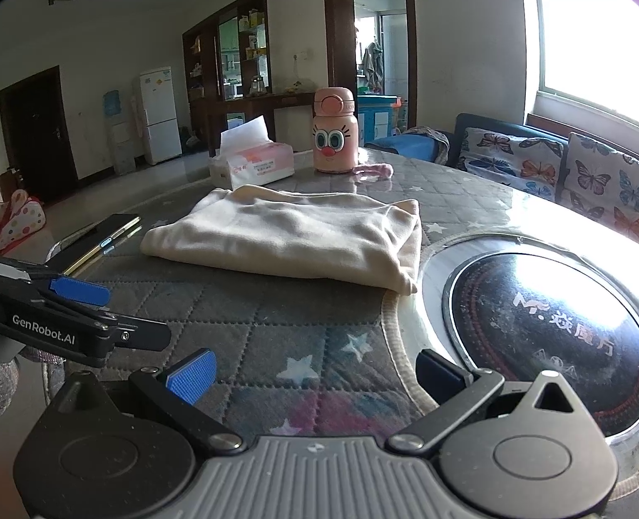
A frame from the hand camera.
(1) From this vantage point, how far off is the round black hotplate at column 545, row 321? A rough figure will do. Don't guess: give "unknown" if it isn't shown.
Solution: 205 mm
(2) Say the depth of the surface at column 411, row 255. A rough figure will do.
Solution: 284 mm
